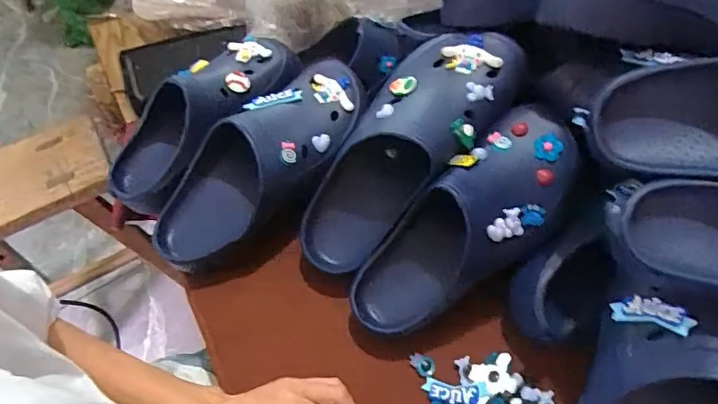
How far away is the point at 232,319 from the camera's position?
1.737 feet

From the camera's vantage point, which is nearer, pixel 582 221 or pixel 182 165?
pixel 582 221

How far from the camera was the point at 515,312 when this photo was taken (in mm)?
499

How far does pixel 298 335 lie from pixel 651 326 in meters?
0.33

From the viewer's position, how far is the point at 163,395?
431 mm

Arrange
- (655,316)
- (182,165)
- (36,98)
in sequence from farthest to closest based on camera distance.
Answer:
1. (36,98)
2. (182,165)
3. (655,316)

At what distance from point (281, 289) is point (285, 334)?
0.165 ft

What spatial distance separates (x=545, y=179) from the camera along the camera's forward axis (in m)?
0.46

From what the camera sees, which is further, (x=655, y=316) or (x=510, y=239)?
(x=510, y=239)

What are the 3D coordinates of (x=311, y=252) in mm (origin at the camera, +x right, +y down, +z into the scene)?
(-50, 53, 523)

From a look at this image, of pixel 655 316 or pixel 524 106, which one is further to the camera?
pixel 524 106

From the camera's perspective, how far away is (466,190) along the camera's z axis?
1.471ft

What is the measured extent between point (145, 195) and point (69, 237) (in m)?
1.03

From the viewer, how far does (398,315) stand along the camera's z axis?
49.9 centimetres

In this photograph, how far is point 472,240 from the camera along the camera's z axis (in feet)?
1.47

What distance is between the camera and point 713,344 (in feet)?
1.13

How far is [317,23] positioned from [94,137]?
0.49m

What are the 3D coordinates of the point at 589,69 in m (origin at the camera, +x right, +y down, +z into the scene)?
(0.218, -0.125, 0.468)

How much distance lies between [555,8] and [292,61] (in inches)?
11.73

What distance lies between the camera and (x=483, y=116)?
1.604ft

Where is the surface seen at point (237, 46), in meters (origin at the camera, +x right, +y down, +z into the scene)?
(-0.152, -0.196, 0.621)

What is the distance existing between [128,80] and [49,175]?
0.886ft

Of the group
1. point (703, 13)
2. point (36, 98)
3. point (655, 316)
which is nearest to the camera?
point (655, 316)
